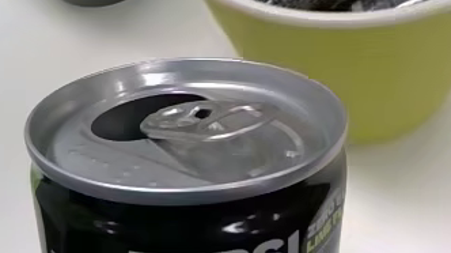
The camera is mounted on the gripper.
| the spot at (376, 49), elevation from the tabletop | 7.8 inches |
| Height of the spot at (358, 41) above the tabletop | 8.2 inches |
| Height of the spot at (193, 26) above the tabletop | 0.0 inches |
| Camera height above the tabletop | 16.1 inches |
